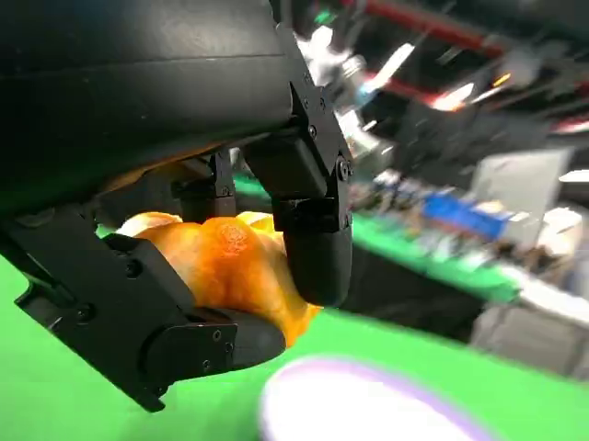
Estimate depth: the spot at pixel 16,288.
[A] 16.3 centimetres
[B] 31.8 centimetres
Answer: [B]
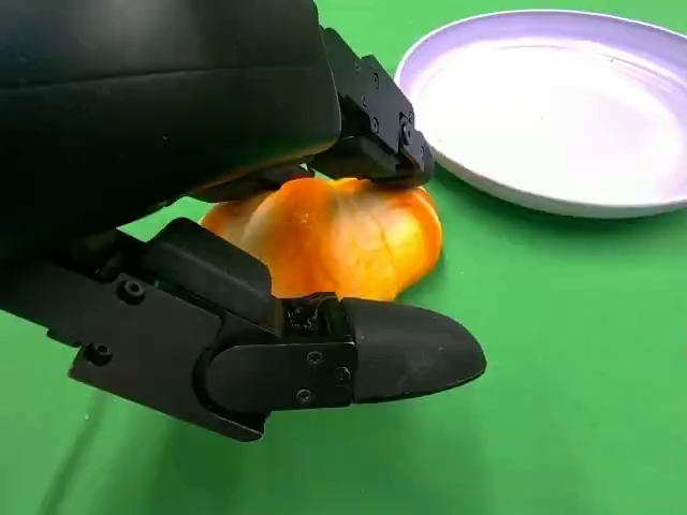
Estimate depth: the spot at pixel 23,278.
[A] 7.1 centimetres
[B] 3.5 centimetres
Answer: [A]
